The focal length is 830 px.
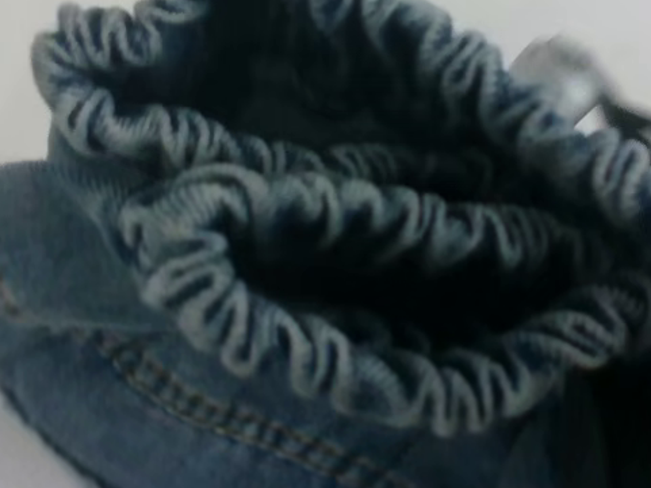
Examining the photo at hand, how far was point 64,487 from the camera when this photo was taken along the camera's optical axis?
292 mm

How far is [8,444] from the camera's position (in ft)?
0.944

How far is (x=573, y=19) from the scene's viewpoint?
48.6cm

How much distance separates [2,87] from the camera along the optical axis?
335 mm

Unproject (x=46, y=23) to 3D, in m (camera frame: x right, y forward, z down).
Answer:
(-0.117, 0.352, -0.093)

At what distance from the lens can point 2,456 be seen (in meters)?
0.288

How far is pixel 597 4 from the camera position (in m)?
0.498

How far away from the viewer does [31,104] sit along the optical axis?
0.337 metres

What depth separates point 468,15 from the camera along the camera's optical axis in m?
0.455

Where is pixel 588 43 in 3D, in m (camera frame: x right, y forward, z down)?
(0.154, 0.484, -0.118)

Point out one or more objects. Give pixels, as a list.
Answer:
- waistband (349, 229)
